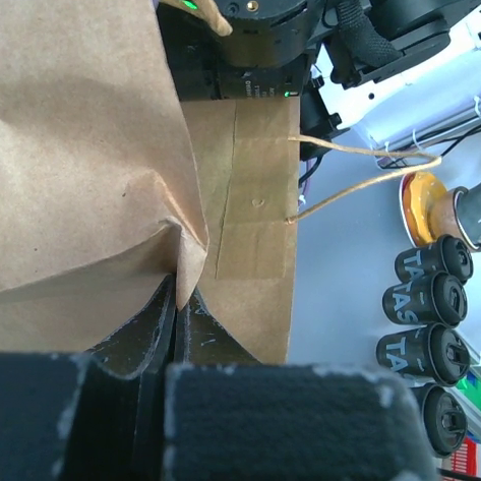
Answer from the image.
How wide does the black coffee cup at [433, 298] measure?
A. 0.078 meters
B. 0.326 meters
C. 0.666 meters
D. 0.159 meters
A. 0.078 meters
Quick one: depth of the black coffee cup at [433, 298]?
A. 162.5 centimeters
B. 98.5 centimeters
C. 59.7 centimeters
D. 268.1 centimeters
C. 59.7 centimeters
